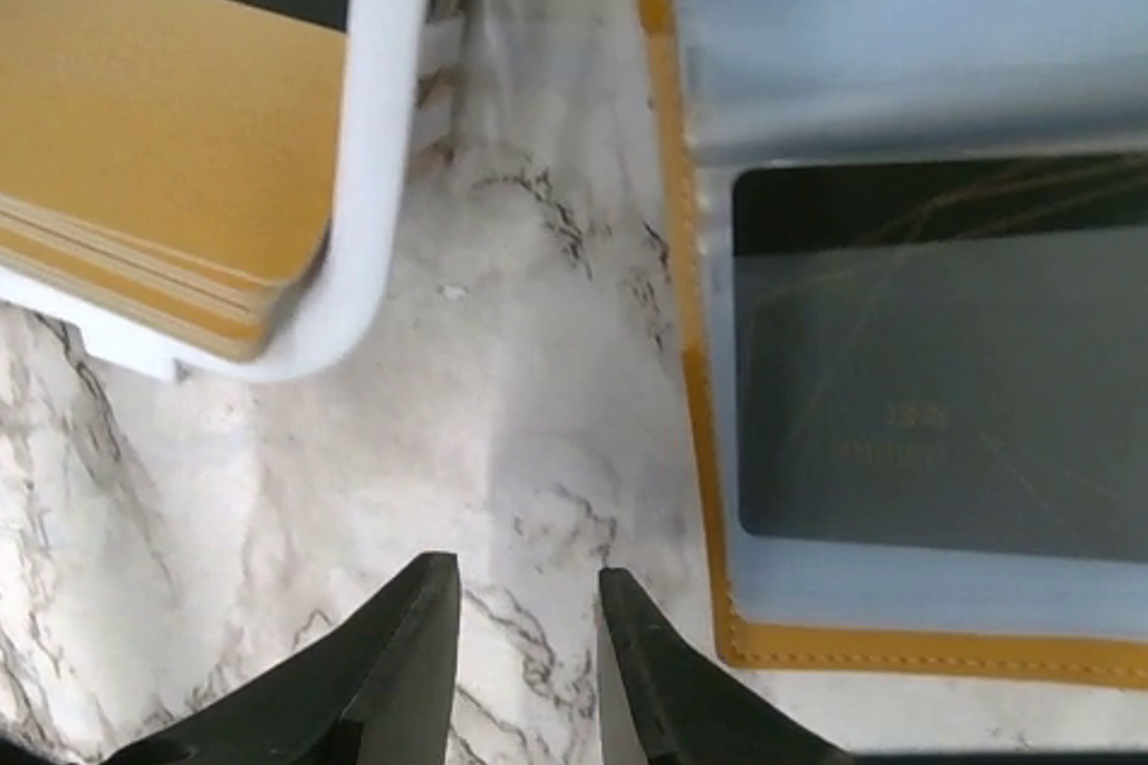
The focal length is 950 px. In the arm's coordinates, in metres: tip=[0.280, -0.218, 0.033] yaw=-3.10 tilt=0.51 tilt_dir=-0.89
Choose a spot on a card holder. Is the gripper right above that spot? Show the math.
Card holder: at (999, 258)
Going straight down, the gripper lands at: (559, 531)
Offset right in the picture: about 0.060 m
Offset up in the picture: about 0.057 m
Picture right, in the arm's axes = (cos(yaw), sin(yaw)) = (cos(-3.10), sin(-3.10)) = (-0.999, -0.042)
Picture up, in the arm's axes = (-sin(yaw), cos(yaw)) = (0.042, -0.999)
Move = offset right * picture right + offset up * picture up = 0.060 * (-0.999, -0.042) + 0.057 * (0.042, -0.999) = (-0.058, -0.059) m
Target = tip + move = (0.280, -0.218) + (-0.058, -0.059) = (0.222, -0.277) m
Length of the move = sqrt((-0.058)^2 + (-0.059)^2) = 0.083 m
Lined up (within 0.02 m)? 0.083 >= 0.02, so no
